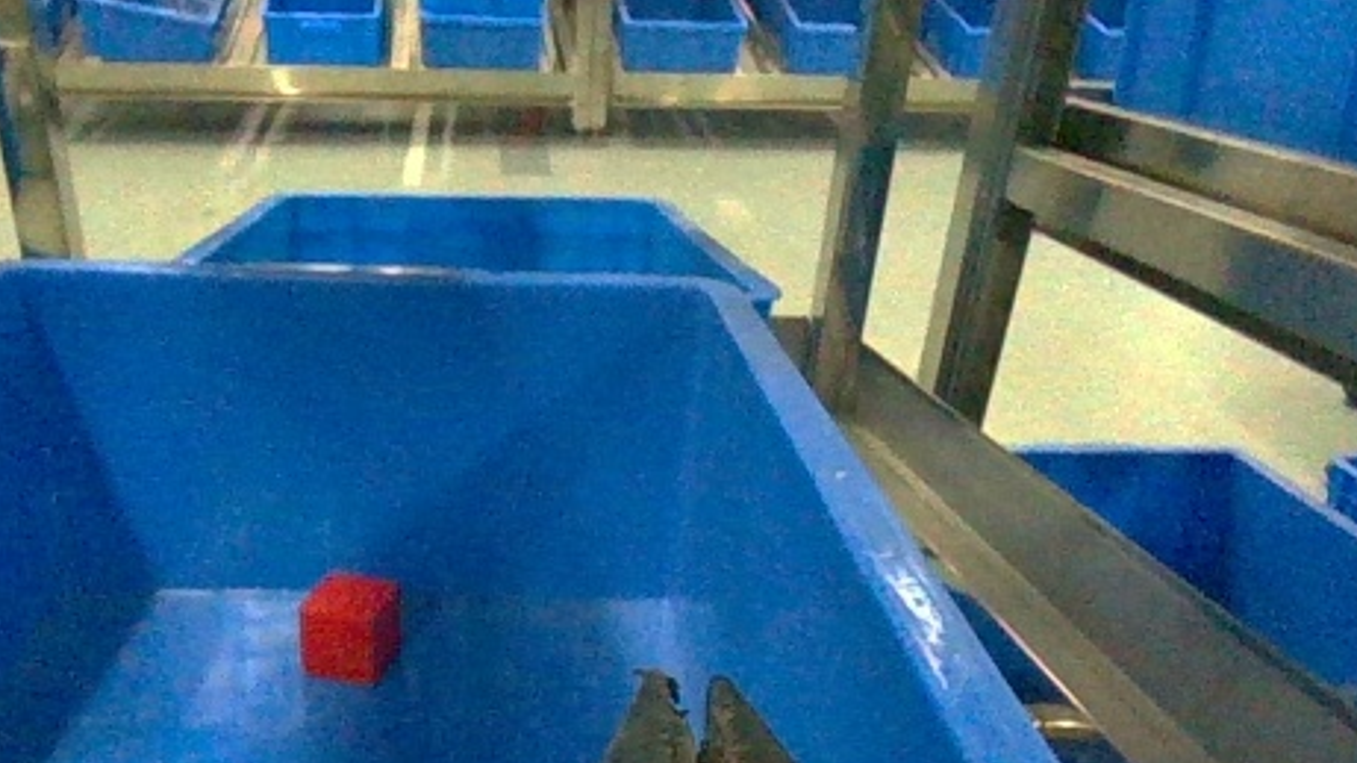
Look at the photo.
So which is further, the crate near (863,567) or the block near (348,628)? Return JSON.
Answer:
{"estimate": "block"}
